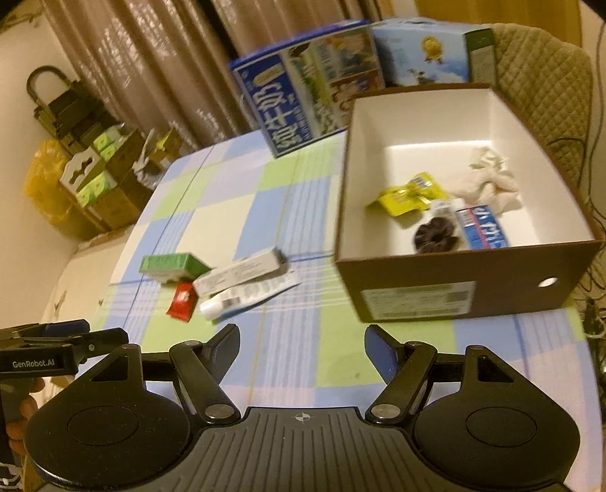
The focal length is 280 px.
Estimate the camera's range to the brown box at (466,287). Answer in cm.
Close to 21.8 cm.
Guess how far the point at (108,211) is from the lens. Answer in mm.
The depth is 1180 mm.
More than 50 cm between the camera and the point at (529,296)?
No
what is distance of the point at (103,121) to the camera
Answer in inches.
Maybe 59.0 in.
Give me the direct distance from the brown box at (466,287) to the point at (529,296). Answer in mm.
Close to 79 mm.
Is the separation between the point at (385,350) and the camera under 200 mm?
Yes
